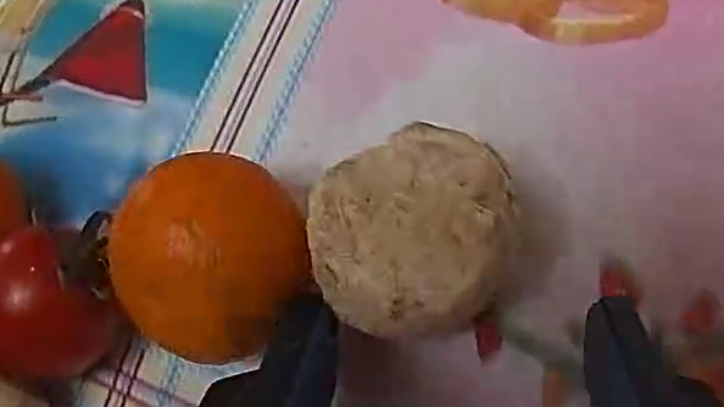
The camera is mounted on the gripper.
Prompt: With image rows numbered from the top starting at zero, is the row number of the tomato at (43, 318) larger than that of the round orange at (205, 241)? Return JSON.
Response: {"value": "yes"}

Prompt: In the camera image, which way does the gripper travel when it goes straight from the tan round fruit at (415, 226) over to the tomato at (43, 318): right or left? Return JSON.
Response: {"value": "left"}

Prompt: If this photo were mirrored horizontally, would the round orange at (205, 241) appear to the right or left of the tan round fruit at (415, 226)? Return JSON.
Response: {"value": "right"}

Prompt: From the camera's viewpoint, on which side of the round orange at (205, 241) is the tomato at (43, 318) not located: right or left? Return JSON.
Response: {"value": "right"}

